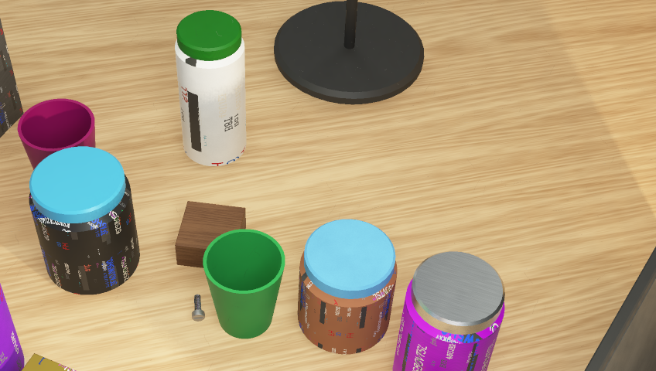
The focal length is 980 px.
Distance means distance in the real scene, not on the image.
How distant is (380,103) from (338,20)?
128 millimetres

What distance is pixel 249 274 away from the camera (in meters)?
0.862

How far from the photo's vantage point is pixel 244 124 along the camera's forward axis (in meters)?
0.968

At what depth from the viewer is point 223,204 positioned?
954 mm

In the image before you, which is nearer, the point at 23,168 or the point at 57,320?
the point at 57,320

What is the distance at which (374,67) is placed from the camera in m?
1.074

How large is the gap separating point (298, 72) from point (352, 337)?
1.154 ft

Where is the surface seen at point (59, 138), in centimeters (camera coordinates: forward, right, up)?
(93.0, -25.4, 4.4)

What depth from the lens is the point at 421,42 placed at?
1.114 m

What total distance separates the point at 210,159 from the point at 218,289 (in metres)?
0.212

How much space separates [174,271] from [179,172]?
12.4 cm

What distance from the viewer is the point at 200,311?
2.805ft

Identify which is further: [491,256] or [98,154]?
[491,256]

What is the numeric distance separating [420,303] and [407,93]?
15.56 inches

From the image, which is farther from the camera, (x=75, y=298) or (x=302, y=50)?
(x=302, y=50)

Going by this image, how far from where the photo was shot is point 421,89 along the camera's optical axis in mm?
1081

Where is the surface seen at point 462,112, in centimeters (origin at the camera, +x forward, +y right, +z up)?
(105.9, 14.4, 7.9)

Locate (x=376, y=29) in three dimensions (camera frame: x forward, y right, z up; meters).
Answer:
(1.119, 0.055, 0.177)

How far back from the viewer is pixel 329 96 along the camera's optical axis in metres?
1.048

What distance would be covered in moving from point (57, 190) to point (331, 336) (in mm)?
256

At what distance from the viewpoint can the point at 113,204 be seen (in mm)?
809

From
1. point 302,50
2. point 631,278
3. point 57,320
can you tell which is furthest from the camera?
point 302,50

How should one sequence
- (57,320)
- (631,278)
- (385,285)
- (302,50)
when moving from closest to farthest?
(385,285) < (57,320) < (631,278) < (302,50)
